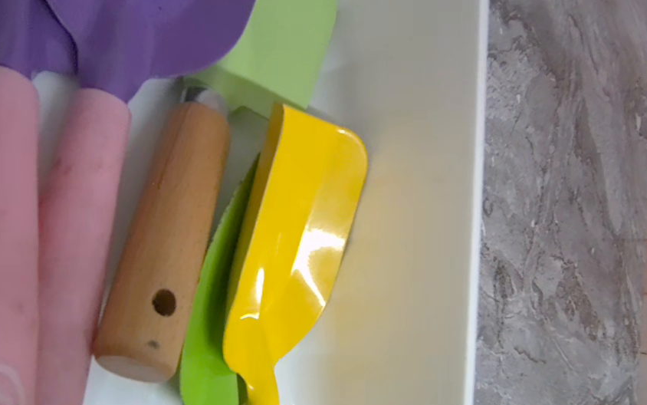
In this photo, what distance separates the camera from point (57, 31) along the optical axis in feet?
0.45

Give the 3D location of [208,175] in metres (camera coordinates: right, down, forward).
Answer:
(-0.035, -0.007, 0.154)

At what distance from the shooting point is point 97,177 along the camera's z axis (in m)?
0.13

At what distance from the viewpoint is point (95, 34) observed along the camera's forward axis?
14.3 centimetres

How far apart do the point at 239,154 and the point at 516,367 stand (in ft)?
0.98

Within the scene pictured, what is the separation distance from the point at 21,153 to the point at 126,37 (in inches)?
1.82

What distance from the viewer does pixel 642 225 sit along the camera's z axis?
64.0cm

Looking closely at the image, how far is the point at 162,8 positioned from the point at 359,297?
4.61 inches

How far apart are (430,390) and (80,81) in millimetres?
147

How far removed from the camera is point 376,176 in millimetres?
205

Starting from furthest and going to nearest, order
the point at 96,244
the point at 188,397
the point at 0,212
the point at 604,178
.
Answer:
the point at 604,178, the point at 188,397, the point at 96,244, the point at 0,212

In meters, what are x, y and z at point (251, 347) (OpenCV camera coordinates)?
(-0.026, 0.049, 0.175)

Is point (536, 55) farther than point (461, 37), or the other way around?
point (536, 55)

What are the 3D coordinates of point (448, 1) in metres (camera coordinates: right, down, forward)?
(0.040, -0.062, 0.196)

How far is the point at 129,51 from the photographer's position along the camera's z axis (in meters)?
0.15

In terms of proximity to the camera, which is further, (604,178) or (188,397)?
(604,178)

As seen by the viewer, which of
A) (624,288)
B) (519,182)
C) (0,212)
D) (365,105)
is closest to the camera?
(0,212)

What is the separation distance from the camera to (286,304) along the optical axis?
187 millimetres

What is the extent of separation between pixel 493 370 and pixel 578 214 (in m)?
0.19

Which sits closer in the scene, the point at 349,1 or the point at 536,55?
the point at 349,1

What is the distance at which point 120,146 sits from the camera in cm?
13.9

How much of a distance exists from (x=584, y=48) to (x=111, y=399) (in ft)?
1.58

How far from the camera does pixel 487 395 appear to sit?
1.157ft
